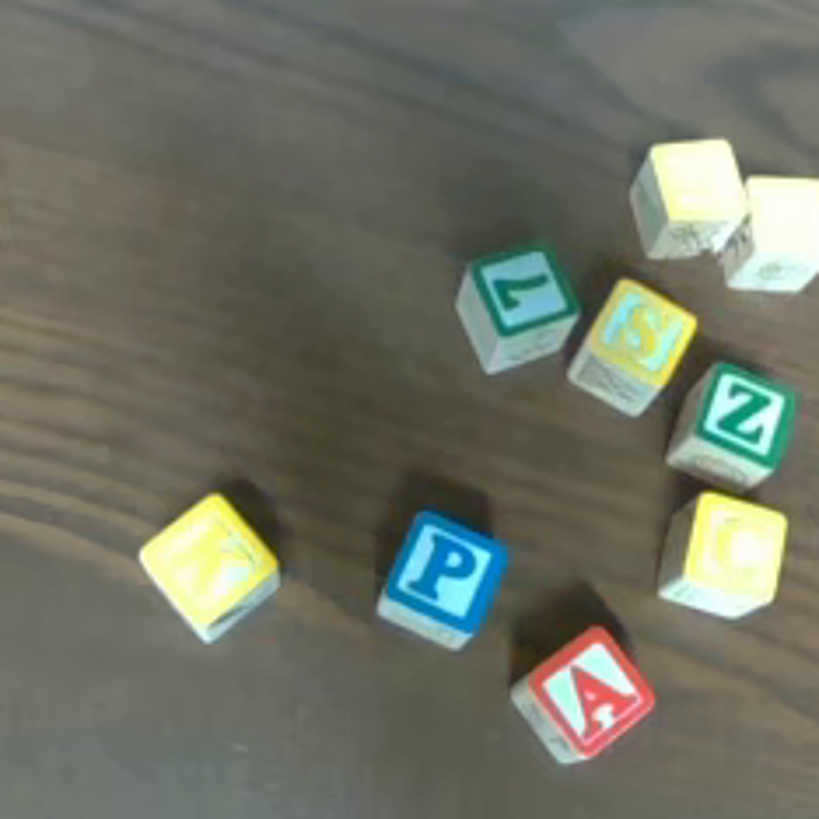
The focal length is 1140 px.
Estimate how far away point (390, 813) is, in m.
0.350
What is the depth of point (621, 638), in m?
0.378
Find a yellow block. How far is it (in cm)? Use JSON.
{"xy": [642, 330], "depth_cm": 38.1}
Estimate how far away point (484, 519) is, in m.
0.385
